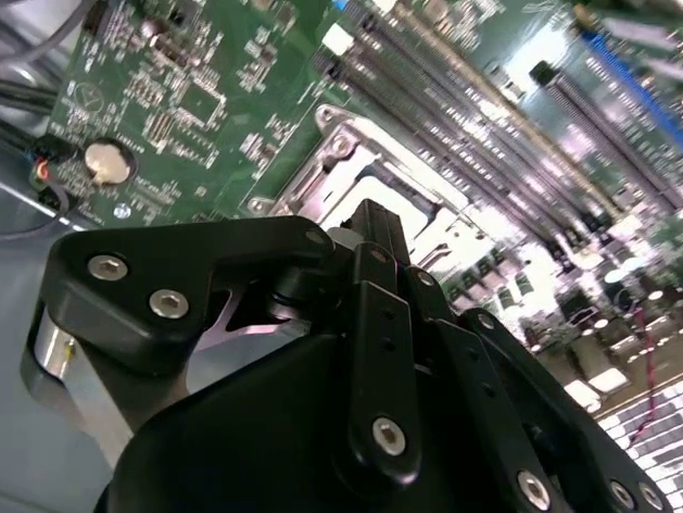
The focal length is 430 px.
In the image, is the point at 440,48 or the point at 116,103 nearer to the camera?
the point at 440,48

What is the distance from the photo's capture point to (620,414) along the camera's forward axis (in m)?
0.227

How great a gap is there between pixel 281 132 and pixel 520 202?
4.51 inches

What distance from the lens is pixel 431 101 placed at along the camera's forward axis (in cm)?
17.5

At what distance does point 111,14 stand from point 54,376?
0.488ft

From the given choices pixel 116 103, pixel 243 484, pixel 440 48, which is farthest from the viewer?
pixel 116 103

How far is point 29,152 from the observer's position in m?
0.184

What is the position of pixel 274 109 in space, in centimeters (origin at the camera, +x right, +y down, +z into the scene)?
(-2.9, -6.3, 18.3)

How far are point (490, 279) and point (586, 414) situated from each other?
0.418 feet

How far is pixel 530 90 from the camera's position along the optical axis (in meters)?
0.173

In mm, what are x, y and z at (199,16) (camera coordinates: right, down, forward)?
(-55, -93, 164)

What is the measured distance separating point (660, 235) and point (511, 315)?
3.18 inches

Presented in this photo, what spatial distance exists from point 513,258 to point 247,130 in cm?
14.4

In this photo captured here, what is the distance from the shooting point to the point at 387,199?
0.643 ft

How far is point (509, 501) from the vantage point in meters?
0.062

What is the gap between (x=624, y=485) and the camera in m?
0.081

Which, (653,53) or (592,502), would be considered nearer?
(592,502)

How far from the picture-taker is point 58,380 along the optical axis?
0.080 metres

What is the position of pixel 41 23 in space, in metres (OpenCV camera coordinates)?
(-0.129, -0.100, 0.182)

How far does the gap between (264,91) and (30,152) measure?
10.5cm

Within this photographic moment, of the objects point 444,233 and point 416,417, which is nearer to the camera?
point 416,417

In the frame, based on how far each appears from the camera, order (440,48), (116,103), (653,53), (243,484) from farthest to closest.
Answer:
(116,103) → (440,48) → (653,53) → (243,484)

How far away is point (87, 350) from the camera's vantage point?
0.236 feet
